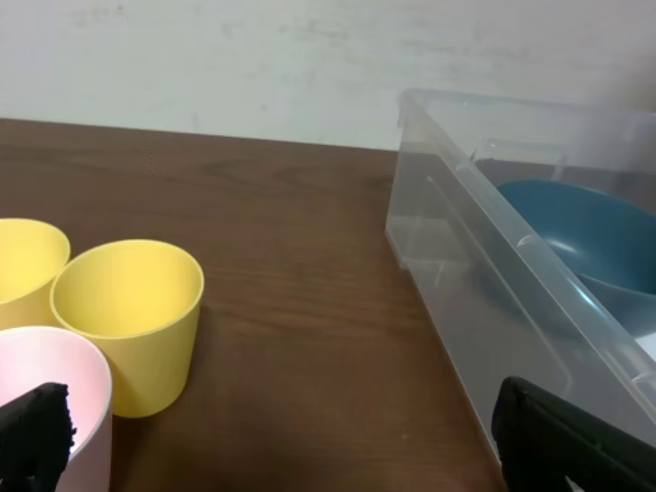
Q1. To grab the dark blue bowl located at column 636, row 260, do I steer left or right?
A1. right

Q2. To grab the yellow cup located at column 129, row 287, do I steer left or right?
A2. left

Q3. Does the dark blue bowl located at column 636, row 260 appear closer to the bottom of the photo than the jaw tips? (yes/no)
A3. no

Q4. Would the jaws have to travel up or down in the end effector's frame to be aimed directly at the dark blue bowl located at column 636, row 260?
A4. down

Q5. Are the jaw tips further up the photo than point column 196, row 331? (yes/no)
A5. no

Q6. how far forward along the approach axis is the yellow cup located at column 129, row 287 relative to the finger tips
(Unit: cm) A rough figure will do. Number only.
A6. 16

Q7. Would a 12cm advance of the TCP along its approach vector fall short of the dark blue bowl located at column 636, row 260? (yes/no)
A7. yes

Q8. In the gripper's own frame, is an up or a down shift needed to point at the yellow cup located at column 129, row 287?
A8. down

